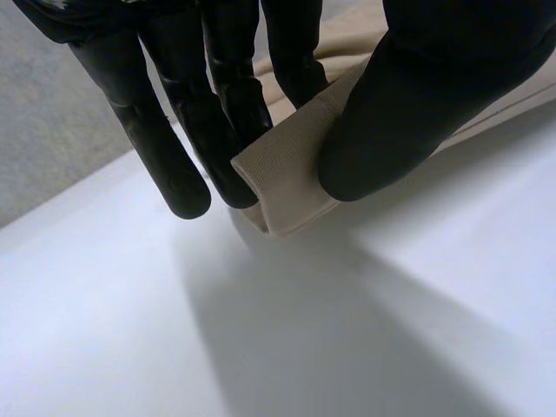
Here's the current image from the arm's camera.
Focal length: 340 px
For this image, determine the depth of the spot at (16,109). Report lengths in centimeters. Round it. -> 49 cm or so.
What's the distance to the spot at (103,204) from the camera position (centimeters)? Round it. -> It's about 43 cm away.
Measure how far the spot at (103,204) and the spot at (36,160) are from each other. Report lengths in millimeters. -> Close to 197 mm.
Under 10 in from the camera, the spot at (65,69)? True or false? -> false
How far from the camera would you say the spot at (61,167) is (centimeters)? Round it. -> I'd estimate 54 cm.
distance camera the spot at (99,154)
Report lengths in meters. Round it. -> The spot at (99,154) sits about 0.56 m away.
